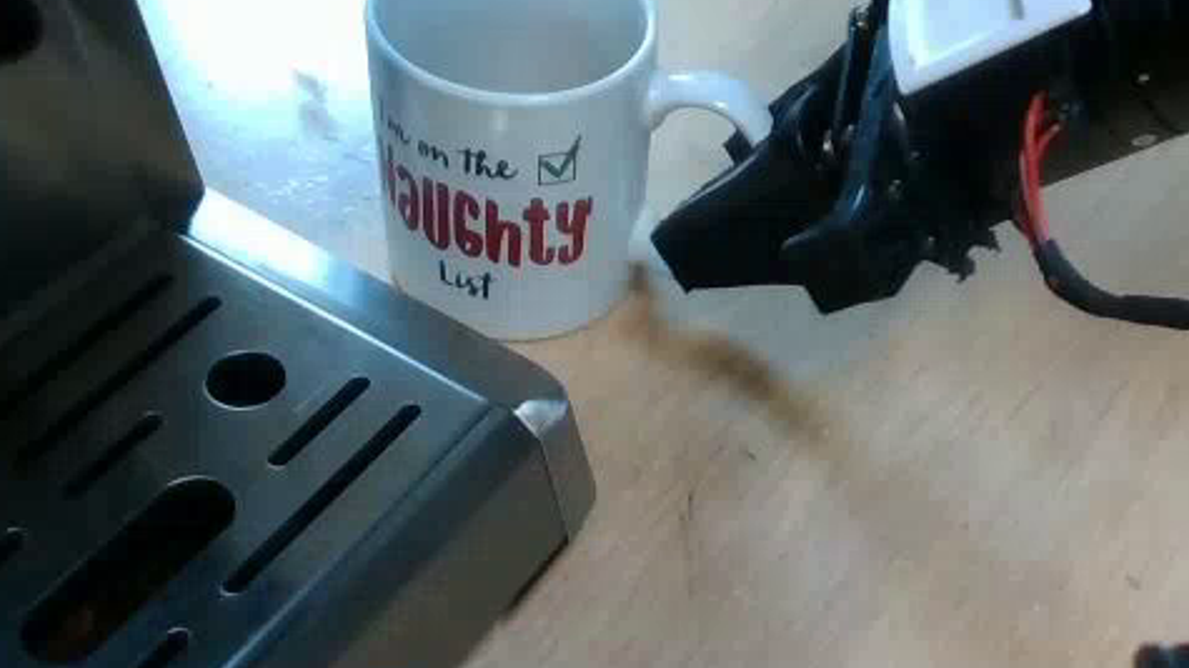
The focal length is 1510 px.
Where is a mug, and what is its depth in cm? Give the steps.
Position in the image: (509, 126)
Opposite edges: (369, 3), (633, 234)
Apparent size = sqrt((633 - 369)**2 + (234 - 3)**2) = 351 px
Real size ~ 9.9 cm
Distance = focal length * real size / apparent size = 1510 * 9.9 / 351 = 42.6 cm
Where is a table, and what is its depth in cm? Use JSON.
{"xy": [1002, 551], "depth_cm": 44.2}
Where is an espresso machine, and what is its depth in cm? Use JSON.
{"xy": [28, 101], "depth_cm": 35.0}
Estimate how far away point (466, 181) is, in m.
0.419
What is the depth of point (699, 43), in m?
0.582
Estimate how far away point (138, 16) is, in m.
0.374
